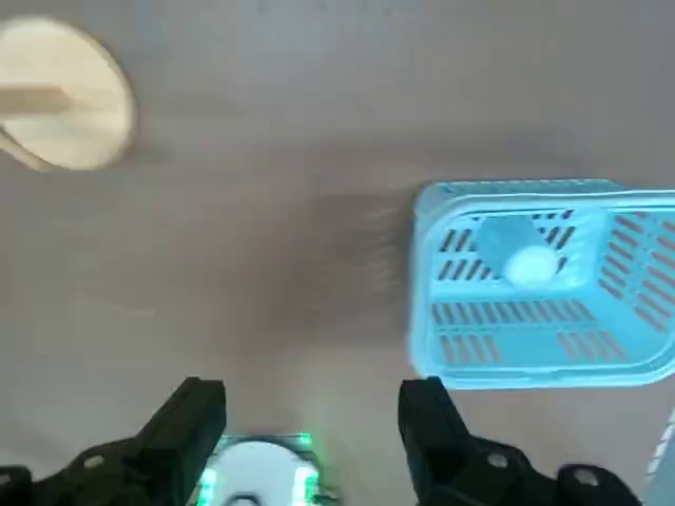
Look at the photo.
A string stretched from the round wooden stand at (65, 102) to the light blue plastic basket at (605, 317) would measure 26 inches.
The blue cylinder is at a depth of 17 inches.
